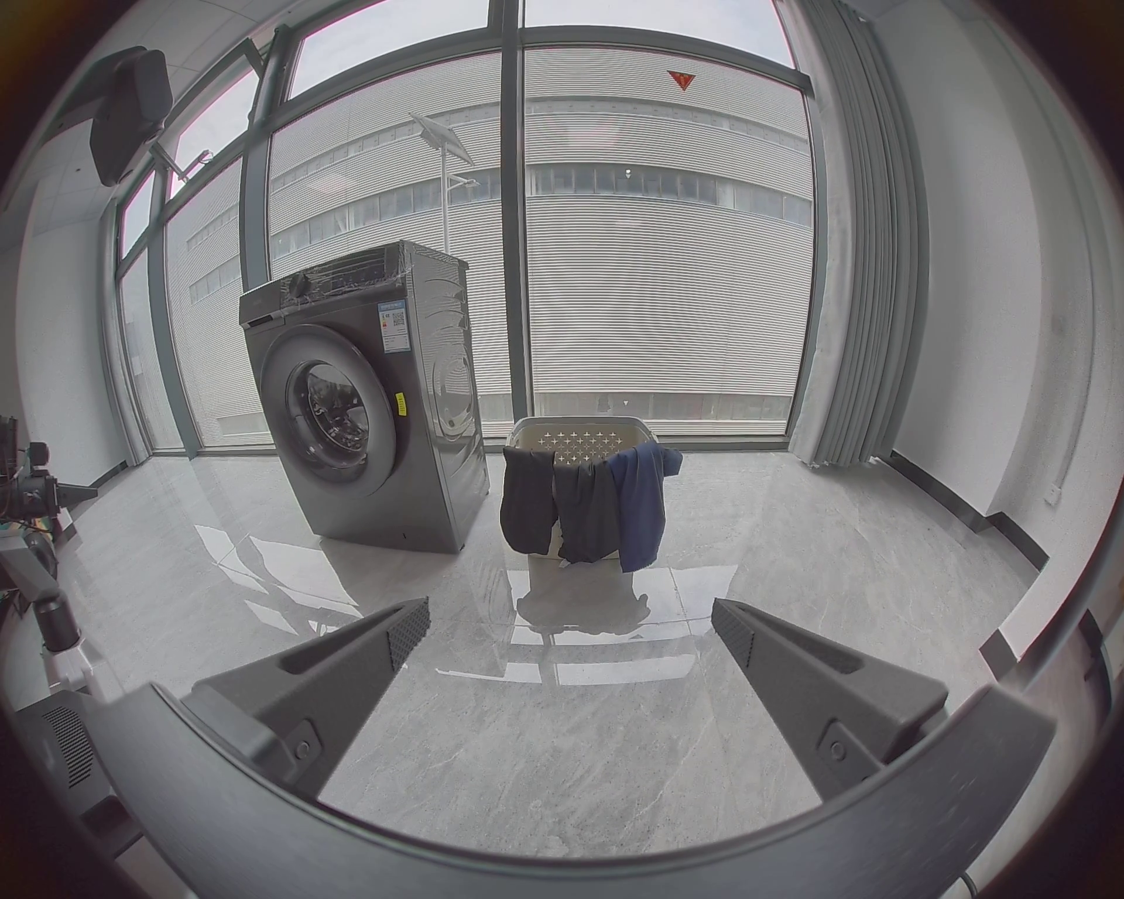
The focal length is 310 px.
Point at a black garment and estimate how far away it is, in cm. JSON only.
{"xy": [528, 513], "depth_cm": 70.5}
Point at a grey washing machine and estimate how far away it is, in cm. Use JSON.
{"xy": [360, 342], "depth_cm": 59.0}
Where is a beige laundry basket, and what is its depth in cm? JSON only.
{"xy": [579, 438], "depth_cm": 93.9}
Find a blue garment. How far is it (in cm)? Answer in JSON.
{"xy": [638, 469], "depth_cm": 66.8}
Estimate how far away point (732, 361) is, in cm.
136.0
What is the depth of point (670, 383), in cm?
142.2
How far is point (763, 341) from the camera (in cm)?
130.9
